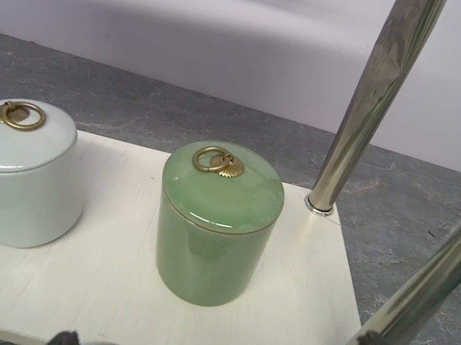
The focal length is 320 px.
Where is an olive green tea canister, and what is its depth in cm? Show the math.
Pixel: (222, 197)
Edge pixels: (158, 218), (272, 229)
Apparent size = sqrt((272 - 158)^2 + (229 - 218)^2) = 115 px
Actual size: about 7.2 cm
Distance = focal length * actual size / apparent size = 320 * 7.2 / 115 = 20.0 cm
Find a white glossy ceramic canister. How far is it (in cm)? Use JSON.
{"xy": [9, 143], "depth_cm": 19.8}
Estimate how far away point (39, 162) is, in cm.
20.2
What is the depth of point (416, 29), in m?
0.227
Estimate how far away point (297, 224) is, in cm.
31.6
